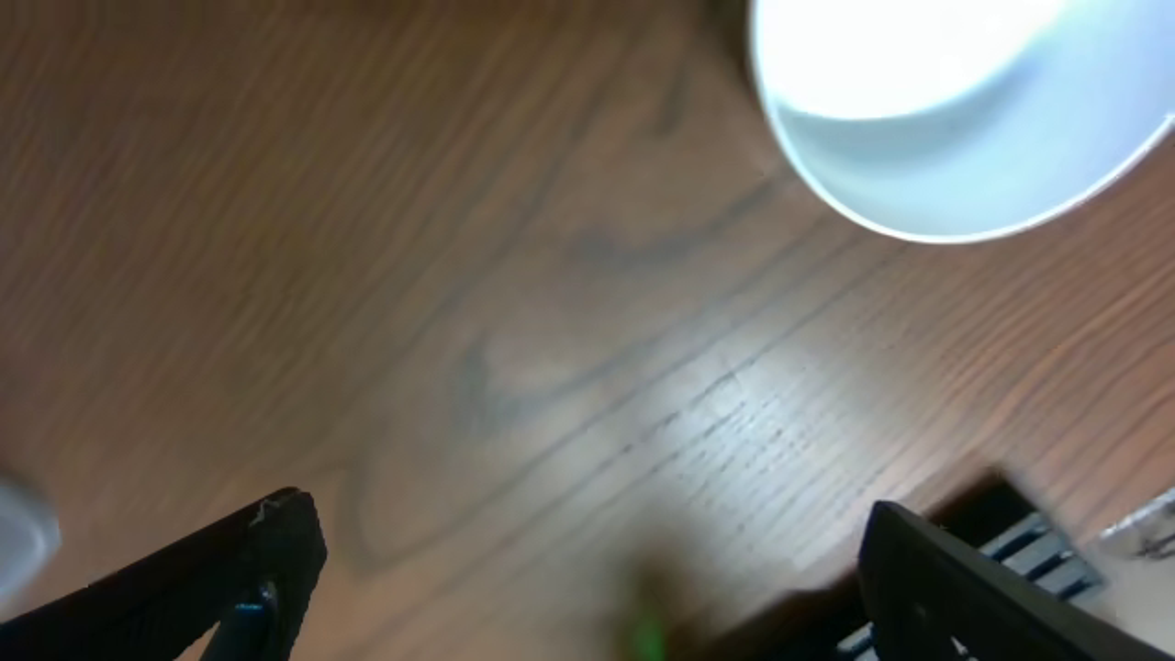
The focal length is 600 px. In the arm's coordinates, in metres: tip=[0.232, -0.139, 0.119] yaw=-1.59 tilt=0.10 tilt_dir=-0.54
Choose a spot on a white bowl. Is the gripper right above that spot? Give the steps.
White bowl: at (951, 144)
Going straight down, the gripper lands at: (566, 302)
Gap right in the picture ≈ 0.124 m
Gap up in the picture ≈ 0.057 m
Picture right, in the arm's axes = (cos(yaw), sin(yaw)) = (cos(-1.59), sin(-1.59)) = (-0.019, -1.000)
Picture up, in the arm's axes = (-sin(yaw), cos(yaw)) = (1.000, -0.019)
Move = gap right × picture right + gap up × picture up = 0.124 × (-0.019, -1.000) + 0.057 × (1.000, -0.019) = (0.055, -0.125) m
Goal = tip + move = (0.232, -0.139) + (0.055, -0.125) = (0.287, -0.264) m
Length of the move = √(0.055² + (-0.125)²) = 0.137 m
Lined up (within 0.02 m)? 0.137 ≥ 0.02, so no
